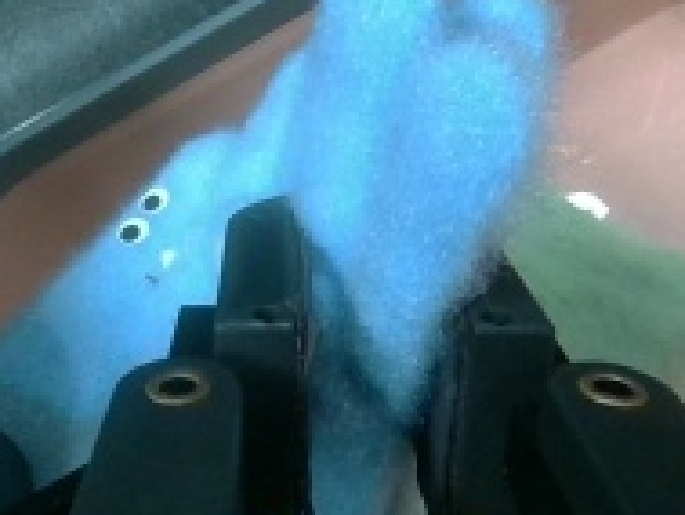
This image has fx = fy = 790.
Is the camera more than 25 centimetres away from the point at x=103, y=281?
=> Nope
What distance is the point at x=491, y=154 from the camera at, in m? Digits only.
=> 0.078
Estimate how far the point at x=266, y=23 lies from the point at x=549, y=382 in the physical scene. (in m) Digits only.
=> 0.150
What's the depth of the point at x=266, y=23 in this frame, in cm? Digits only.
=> 20.1
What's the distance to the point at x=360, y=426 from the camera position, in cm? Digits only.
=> 8.8
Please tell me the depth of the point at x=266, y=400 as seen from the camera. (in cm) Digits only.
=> 7.5
